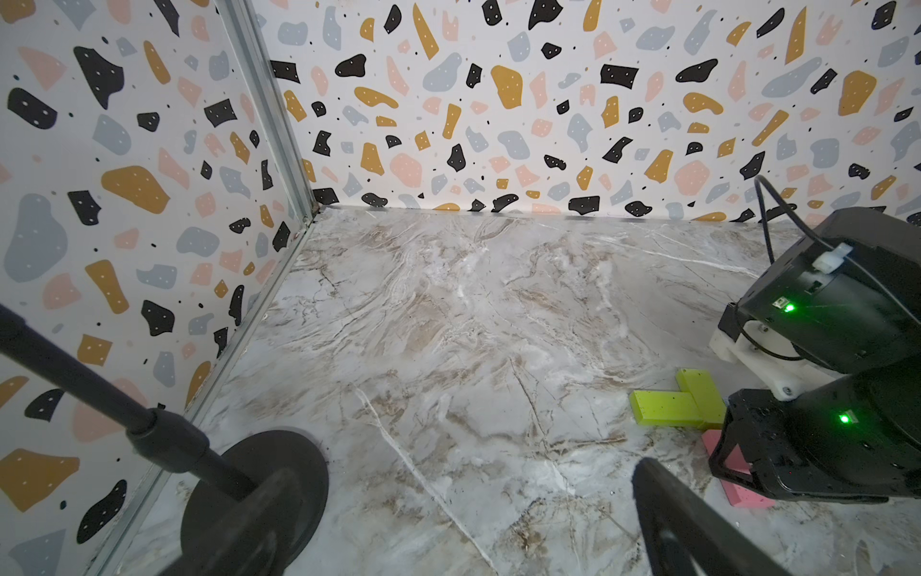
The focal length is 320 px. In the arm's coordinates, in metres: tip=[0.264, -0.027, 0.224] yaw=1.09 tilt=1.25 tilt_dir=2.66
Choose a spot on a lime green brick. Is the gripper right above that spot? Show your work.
Lime green brick: at (660, 409)
Going straight down, the gripper lands: below the picture
Gap right in the picture ≈ 0.208 m
Gap up in the picture ≈ 0.123 m
Picture right, in the arm's axes = (cos(yaw), sin(yaw)) = (cos(1.09), sin(1.09)) = (0.462, 0.887)
Picture up, in the arm's axes = (-sin(yaw), cos(yaw)) = (-0.887, 0.462)
Move = gap right · picture right + gap up · picture up = 0.208 · (0.462, 0.887) + 0.123 · (-0.887, 0.462) = (-0.013, 0.241) m
Goal = tip + move = (0.264, -0.027) + (-0.013, 0.241) = (0.251, 0.214) m
Length of the move = √((-0.013)² + 0.241²) = 0.241 m
Lined up (within 0.02 m)? 0.241 ≥ 0.02, so no
